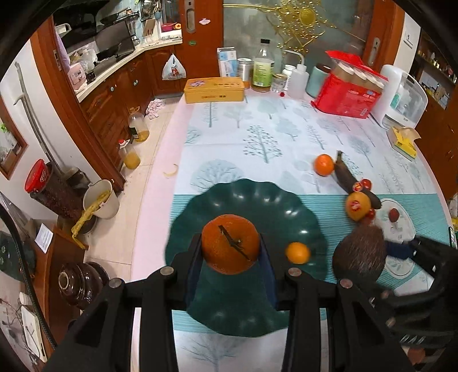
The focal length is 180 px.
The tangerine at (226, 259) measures 0.035 metres across.
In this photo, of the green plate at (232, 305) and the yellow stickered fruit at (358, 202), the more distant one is the yellow stickered fruit.
